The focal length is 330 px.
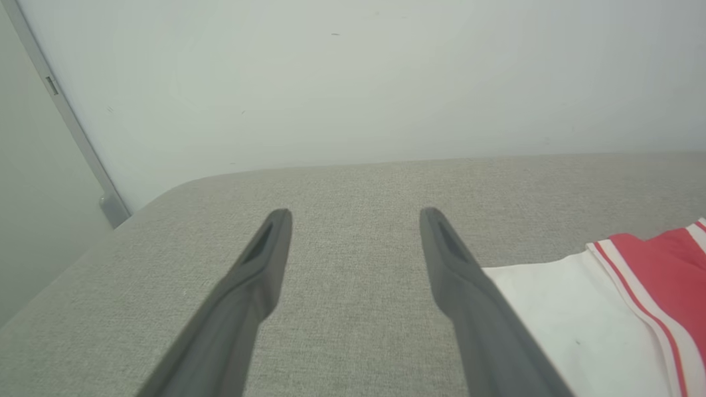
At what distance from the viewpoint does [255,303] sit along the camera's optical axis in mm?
79

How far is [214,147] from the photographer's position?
0.721 meters

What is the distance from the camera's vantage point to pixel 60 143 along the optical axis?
70.2 cm

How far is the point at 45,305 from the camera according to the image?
0.314 m

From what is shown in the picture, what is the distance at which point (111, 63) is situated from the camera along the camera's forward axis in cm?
64.9

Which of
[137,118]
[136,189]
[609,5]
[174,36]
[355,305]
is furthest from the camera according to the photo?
[136,189]

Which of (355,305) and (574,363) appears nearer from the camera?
(574,363)

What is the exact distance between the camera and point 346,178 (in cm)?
43.1

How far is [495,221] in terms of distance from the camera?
0.297 m

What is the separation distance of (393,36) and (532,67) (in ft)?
0.798

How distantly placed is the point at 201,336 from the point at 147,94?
766 mm

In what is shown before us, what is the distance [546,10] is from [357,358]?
575mm

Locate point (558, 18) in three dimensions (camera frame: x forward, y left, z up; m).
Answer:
(0.488, -0.328, 0.287)

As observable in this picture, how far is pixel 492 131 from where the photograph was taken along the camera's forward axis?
603mm

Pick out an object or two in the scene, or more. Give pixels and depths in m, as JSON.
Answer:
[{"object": "back wall", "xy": [369, 66], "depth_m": 0.576}]

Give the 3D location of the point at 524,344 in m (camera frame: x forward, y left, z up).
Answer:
(0.059, -0.032, -0.028)

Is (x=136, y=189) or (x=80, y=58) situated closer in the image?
(x=80, y=58)

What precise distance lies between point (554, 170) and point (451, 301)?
365 mm
